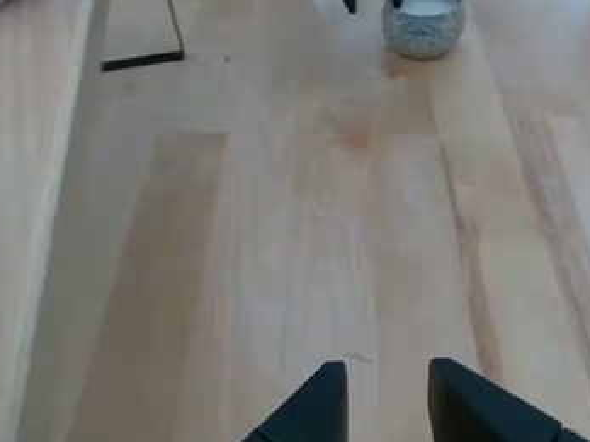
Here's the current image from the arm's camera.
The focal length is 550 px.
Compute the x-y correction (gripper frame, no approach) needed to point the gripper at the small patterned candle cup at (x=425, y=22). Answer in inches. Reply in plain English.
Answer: In the gripper's own frame, pointing the fingers straight at the small patterned candle cup at (x=425, y=22) calls for a shift of 2.3 in right and 3.8 in up.
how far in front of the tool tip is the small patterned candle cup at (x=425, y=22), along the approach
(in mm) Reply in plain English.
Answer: In the pointing direction, the distance still to close between the jaws and the small patterned candle cup at (x=425, y=22) is 344 mm.
